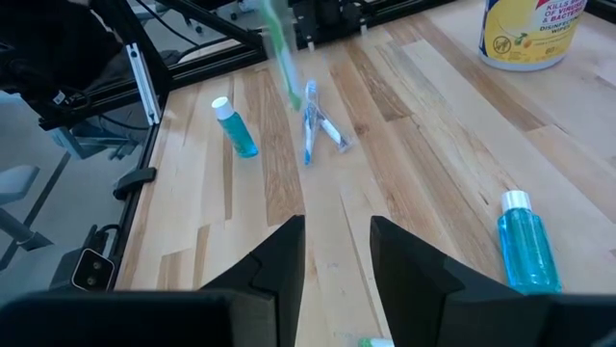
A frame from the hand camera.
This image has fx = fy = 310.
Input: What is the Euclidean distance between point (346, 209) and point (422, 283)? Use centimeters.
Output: 28.2 cm
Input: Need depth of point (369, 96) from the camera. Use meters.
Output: 0.472 m
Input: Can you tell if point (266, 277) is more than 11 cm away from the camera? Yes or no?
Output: No
